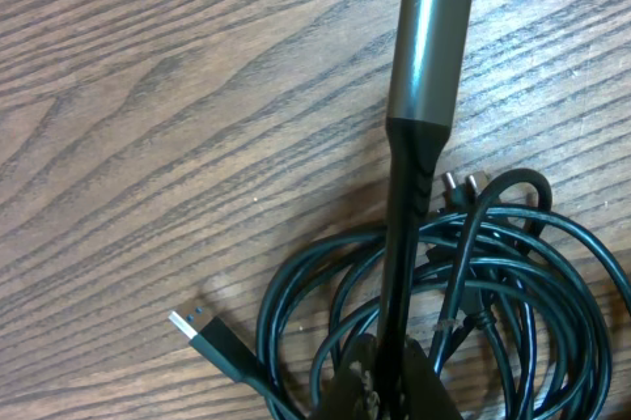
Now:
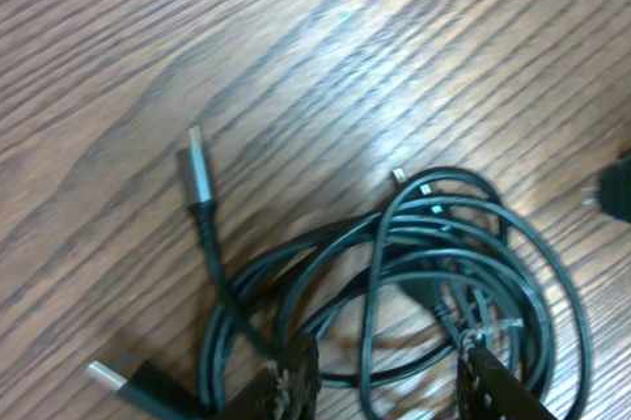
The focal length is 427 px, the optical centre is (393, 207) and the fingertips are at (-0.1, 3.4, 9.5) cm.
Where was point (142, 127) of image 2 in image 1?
[308, 48]
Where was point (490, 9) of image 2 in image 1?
out of view
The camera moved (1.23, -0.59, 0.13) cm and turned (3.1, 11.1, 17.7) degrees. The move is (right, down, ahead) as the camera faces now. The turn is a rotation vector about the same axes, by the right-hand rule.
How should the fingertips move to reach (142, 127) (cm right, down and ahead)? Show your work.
Match in image 1: (308, 48)
Lens distortion: small
Without the rotation = (308, 48) rotated by (-3.1, -11.1, -17.7) degrees = (176, 111)
Disparity in x = 176 - 142 = 34 px
Pixels from centre = 176 - 393 = -217 px
Depth = (focal length · move right - pixels from centre · move ahead) / disparity = (427 · 1.23 - (-217) · 0.13) / 34 = (525.21 - (-28.21)) / 34 = 553.42 / 34 = 16.3 cm
Right of the camera = (x - centre x) · depth / focal length = (142 - 393) · 16.3 / 427 = -9.6 cm
Down from the camera = (y - centre y) · depth / focal length = (127 - 207) · 16.3 / 427 = -3.1 cm
Offset = (right, down, depth) - fingertips = (-9.6, -3.1, 16.3) - (-0.1, 3.4, 9.5) = (-9.5, -6.5, 6.8) cm
Is that point where the fingertips would close? no
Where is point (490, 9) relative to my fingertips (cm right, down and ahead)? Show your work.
Match in image 1: out of view, so can't triangulate
Depth by eye ≈ 17.3 cm
Right of the camera = (x - centre x) · depth / focal length = (490 - 393) · 17.3 / 427 = 3.9 cm
Down from the camera = (y - centre y) · depth / focal length = (9 - 207) · 17.3 / 427 = -8.0 cm
Offset = (right, down, depth) - fingertips = (3.9, -8.0, 17.3) - (-0.1, 3.4, 9.5) = (4.0, -11.4, 7.8) cm
Is that point where the fingertips would close? no
